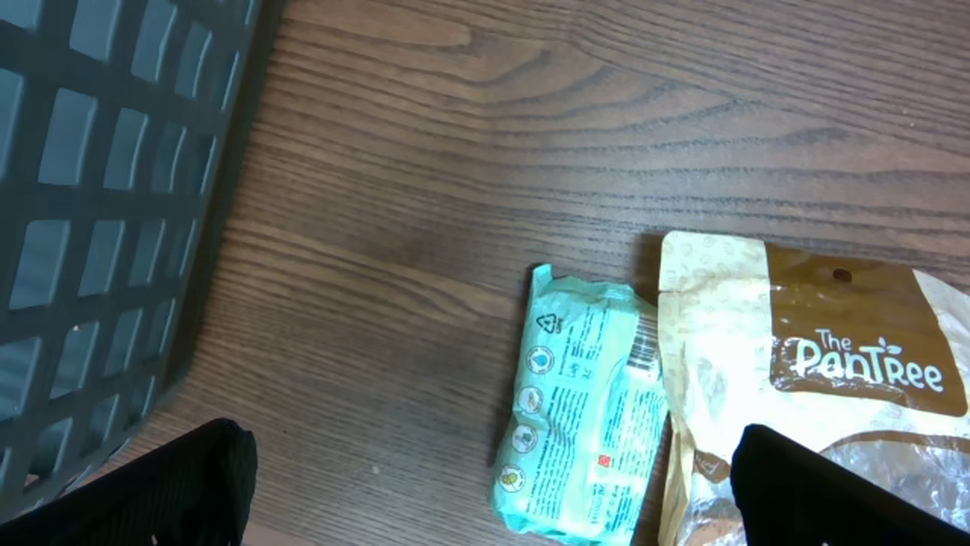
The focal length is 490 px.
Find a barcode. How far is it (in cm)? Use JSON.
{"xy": [641, 361], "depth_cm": 22.7}
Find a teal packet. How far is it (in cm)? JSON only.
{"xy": [581, 442], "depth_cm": 22.6}
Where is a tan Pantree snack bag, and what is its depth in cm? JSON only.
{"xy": [816, 342], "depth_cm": 19.3}
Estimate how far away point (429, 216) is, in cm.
25.0
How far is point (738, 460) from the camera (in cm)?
9.4
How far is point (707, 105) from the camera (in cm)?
23.6
